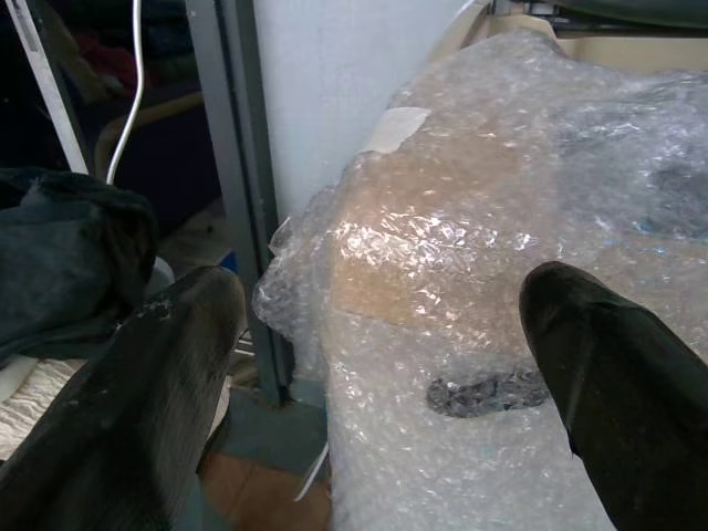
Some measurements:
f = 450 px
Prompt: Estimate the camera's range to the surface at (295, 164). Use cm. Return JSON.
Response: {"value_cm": 81.5}

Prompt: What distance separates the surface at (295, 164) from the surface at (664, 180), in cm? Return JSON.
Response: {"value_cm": 70.9}

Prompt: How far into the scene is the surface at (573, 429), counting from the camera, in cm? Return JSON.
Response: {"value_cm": 8.3}

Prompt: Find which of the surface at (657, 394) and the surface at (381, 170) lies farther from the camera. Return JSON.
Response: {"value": "surface at (381, 170)"}

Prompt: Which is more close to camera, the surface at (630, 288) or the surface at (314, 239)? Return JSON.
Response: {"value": "surface at (630, 288)"}

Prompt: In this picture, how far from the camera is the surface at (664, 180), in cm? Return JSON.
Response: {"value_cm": 15.9}

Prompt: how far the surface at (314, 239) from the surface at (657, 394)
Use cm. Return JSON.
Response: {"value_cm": 17.6}

